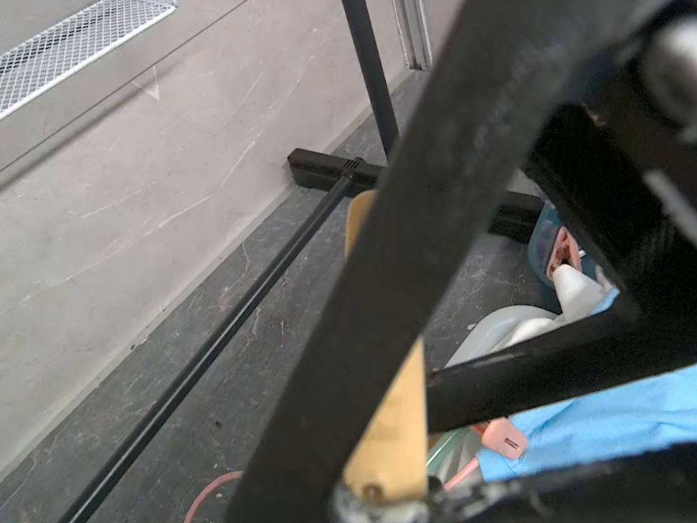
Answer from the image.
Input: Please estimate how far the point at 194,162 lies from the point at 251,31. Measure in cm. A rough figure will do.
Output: about 18 centimetres
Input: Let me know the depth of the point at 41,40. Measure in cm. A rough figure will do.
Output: about 45 centimetres
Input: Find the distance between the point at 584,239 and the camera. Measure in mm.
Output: about 90 millimetres
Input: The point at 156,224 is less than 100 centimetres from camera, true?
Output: yes
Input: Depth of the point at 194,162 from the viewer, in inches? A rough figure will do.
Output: about 24 inches
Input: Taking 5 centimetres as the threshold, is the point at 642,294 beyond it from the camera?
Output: yes
